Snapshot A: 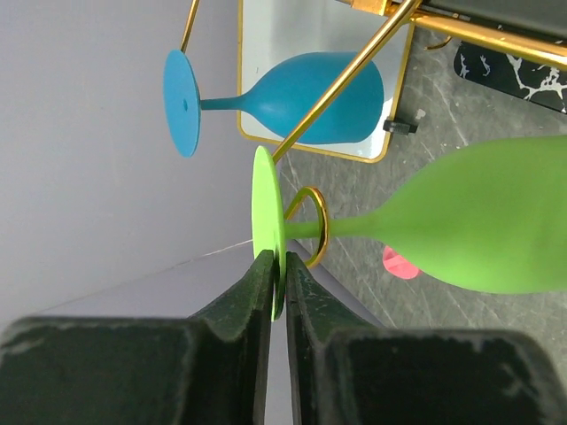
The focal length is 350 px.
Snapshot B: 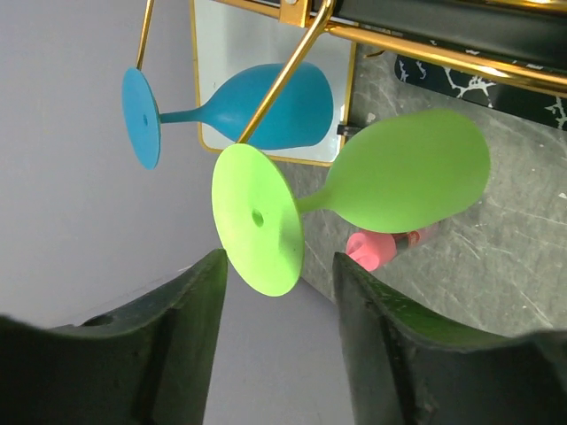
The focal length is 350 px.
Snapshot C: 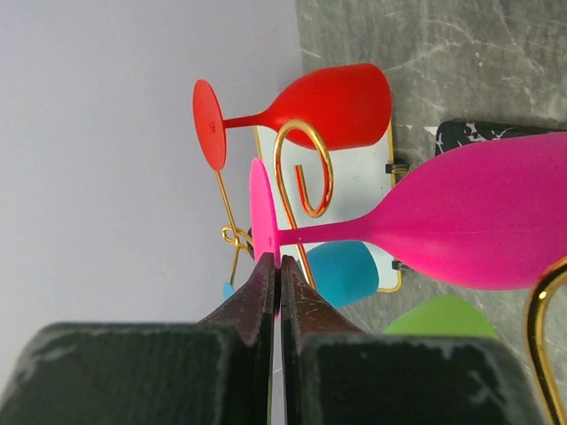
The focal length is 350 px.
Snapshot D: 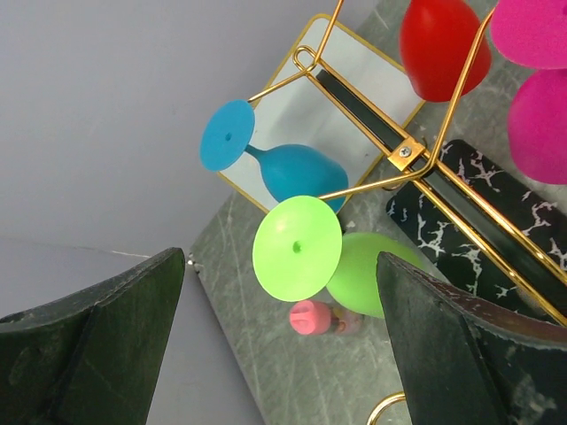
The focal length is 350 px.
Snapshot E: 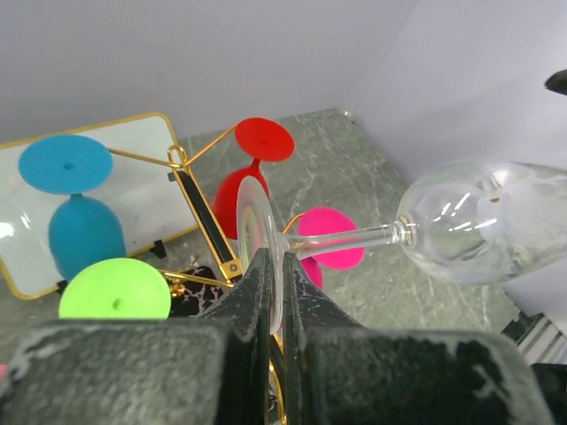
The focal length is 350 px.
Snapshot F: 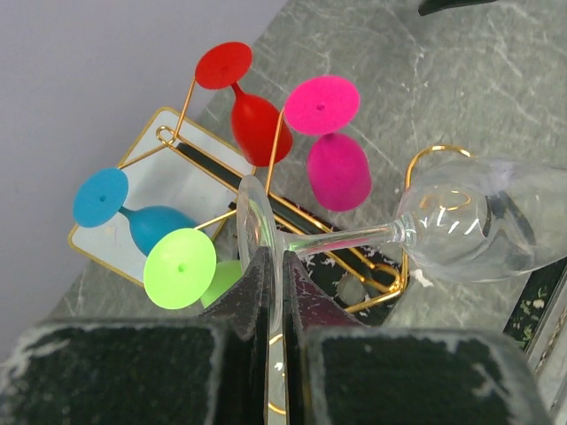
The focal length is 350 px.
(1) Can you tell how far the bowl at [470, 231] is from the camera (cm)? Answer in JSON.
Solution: {"estimate_cm": 16.1}
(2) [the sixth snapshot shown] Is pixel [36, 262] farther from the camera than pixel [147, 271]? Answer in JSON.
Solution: {"estimate": true}
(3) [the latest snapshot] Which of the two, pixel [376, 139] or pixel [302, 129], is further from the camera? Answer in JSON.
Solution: {"estimate": "pixel [376, 139]"}
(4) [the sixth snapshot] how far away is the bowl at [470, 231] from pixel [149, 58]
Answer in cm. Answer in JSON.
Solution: {"estimate_cm": 66.2}
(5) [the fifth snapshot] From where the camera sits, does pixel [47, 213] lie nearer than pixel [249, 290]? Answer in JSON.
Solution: {"estimate": false}
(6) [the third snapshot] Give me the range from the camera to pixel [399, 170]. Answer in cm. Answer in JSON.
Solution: {"estimate_cm": 46.4}
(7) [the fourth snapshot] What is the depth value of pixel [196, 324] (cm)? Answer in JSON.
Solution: {"estimate_cm": 68.6}
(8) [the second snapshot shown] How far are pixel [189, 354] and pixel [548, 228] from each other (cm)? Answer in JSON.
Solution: {"estimate_cm": 36.1}
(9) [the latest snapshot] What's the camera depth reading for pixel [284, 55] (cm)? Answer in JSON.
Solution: {"estimate_cm": 79.2}
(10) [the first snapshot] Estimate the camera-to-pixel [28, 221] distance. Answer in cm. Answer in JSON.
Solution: {"estimate_cm": 48.2}
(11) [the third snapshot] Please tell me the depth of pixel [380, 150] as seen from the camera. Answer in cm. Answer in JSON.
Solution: {"estimate_cm": 47.5}
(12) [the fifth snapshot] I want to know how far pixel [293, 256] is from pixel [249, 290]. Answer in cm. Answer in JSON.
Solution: {"estimate_cm": 4.3}
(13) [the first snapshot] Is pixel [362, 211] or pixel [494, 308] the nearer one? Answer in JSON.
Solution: {"estimate": "pixel [494, 308]"}
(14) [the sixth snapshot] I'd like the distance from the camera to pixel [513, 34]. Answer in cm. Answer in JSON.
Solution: {"estimate_cm": 63.5}
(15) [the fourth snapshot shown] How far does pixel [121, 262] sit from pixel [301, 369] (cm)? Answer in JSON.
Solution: {"estimate_cm": 40.7}
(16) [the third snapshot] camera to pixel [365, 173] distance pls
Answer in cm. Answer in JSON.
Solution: {"estimate_cm": 49.6}
